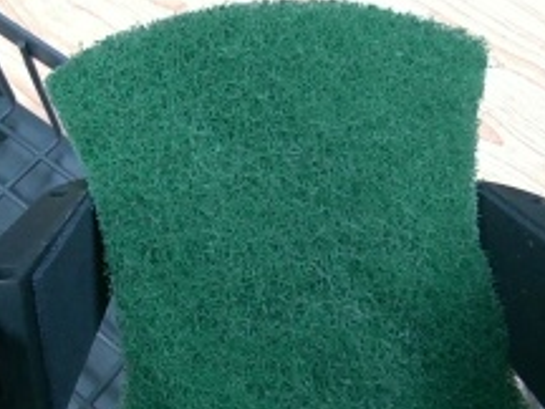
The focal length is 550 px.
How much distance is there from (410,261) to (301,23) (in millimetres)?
36

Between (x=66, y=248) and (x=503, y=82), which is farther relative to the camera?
(x=503, y=82)

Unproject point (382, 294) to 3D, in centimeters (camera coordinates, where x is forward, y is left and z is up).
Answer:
(7.6, -1.5, -1.2)

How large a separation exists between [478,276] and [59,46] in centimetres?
28.3

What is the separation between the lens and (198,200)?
0.249ft

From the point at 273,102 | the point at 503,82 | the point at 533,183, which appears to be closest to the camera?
the point at 273,102

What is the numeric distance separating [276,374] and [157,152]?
3.5cm

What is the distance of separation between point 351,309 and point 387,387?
11 millimetres

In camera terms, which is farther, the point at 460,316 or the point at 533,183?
the point at 533,183

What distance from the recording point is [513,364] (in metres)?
0.08

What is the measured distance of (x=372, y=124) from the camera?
7.5 centimetres

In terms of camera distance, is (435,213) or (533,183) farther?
(533,183)

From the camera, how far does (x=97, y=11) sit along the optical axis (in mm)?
314

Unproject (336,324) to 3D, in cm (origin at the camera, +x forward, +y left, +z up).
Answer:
(7.5, -0.9, -1.6)

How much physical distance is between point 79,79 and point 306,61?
3.4cm

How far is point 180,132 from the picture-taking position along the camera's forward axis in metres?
0.08

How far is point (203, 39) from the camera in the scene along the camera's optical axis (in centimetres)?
7.6

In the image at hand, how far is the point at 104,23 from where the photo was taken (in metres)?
0.31

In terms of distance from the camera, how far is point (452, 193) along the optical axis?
0.260 feet

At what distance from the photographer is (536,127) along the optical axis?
0.30 m

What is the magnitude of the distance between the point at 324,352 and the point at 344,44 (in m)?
0.04

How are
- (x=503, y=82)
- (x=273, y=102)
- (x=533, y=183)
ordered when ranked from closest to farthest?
1. (x=273, y=102)
2. (x=533, y=183)
3. (x=503, y=82)

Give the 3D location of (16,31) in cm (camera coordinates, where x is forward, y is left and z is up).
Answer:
(17.4, 8.4, 5.7)
